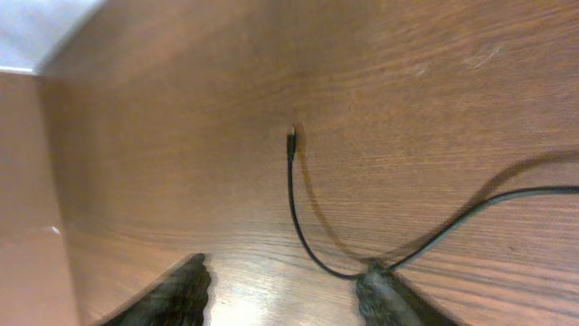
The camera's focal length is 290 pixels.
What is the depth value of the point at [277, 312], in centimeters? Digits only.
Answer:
32.7
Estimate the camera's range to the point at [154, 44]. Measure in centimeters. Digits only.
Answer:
41.5
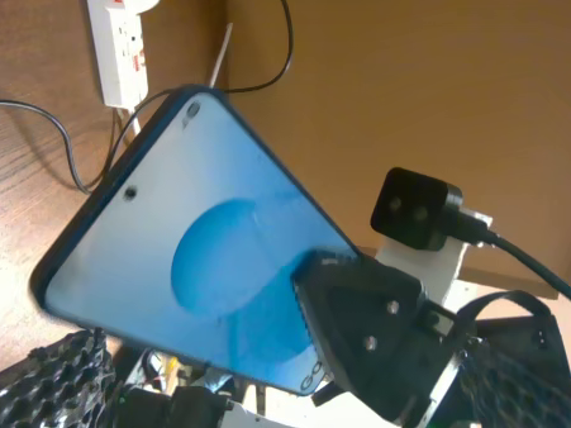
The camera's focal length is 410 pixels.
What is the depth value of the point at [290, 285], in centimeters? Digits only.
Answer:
17.2
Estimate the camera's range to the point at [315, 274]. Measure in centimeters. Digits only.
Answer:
17.4
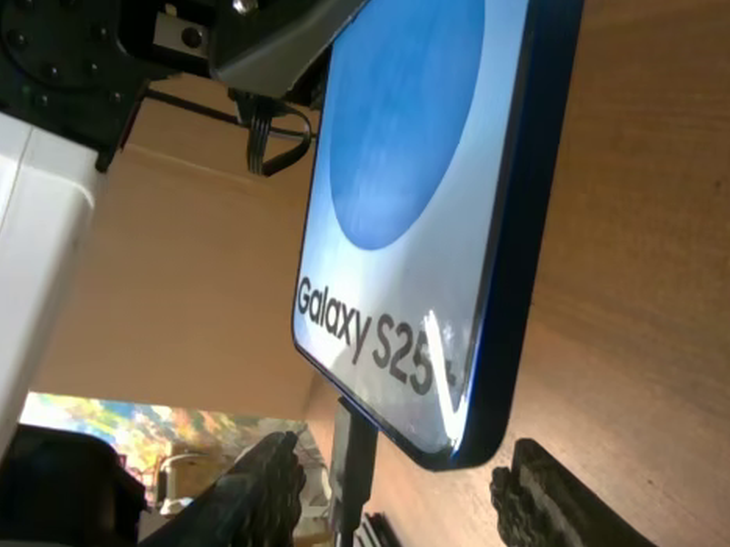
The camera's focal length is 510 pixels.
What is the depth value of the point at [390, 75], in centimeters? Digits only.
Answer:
9.1
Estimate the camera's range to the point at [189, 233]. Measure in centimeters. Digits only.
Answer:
81.3
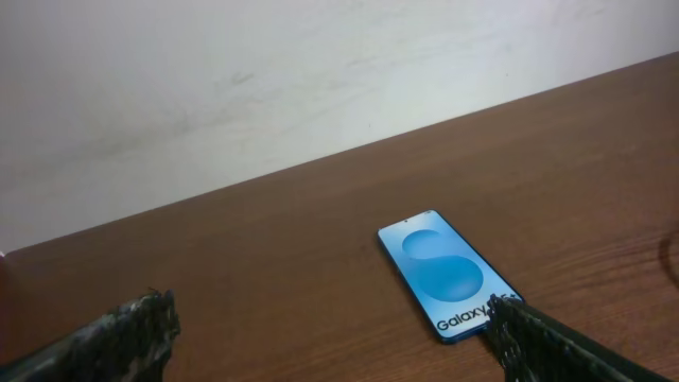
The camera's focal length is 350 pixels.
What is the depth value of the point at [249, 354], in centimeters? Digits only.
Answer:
30.1
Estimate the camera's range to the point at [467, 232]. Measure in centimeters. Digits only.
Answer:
36.6
